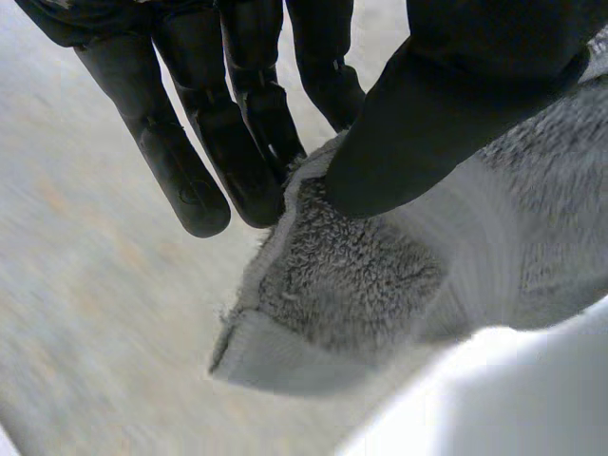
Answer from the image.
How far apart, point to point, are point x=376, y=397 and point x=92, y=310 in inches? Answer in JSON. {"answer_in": 18.1}
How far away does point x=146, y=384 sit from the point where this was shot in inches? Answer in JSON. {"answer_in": 21.7}
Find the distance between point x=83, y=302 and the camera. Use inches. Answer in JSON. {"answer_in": 22.2}
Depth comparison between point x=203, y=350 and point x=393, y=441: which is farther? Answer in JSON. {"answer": "point x=203, y=350"}
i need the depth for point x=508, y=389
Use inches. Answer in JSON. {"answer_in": 17.1}
